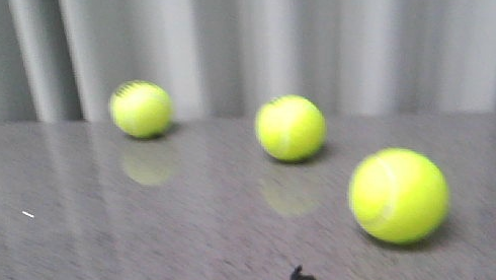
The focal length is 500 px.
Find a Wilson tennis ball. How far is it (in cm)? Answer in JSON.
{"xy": [141, 106], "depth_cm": 56.9}
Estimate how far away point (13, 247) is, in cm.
38.4
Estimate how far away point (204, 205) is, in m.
0.431
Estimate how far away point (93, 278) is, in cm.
34.0
